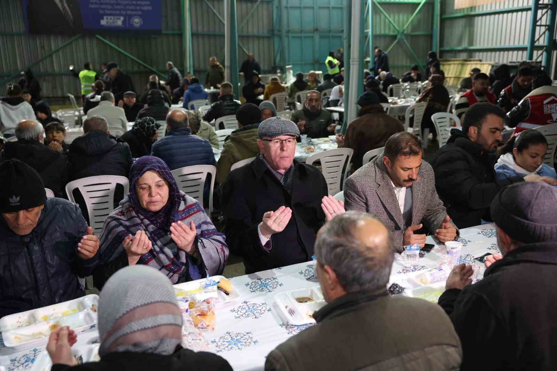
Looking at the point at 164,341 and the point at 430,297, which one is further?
the point at 430,297

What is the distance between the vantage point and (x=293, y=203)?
9.27 ft

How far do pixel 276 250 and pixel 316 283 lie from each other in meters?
0.49

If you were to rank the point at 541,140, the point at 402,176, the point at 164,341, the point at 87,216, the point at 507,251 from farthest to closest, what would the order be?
the point at 87,216
the point at 541,140
the point at 402,176
the point at 507,251
the point at 164,341

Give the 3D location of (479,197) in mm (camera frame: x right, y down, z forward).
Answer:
(1333, 82, 3100)

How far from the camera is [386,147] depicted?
277 cm

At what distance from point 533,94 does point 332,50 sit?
13134mm

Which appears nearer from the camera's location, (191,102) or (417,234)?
(417,234)

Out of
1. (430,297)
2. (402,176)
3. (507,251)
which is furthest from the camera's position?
(402,176)

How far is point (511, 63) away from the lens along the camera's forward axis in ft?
45.6

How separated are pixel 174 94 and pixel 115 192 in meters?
7.26

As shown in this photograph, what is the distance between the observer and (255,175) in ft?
9.31

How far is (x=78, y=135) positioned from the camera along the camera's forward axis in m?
6.45

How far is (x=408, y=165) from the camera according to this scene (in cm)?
270

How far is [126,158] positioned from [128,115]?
3.99 m

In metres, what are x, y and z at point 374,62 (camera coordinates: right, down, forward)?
(3.27, -4.18, 15.84)

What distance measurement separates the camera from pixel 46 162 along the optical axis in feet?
13.7

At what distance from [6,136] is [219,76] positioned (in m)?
6.87

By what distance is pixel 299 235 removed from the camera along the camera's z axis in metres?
2.80

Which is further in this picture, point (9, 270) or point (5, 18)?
point (5, 18)

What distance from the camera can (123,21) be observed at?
14867 millimetres

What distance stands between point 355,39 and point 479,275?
195 inches

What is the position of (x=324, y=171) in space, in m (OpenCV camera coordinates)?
(0.47, -0.14, 4.79)
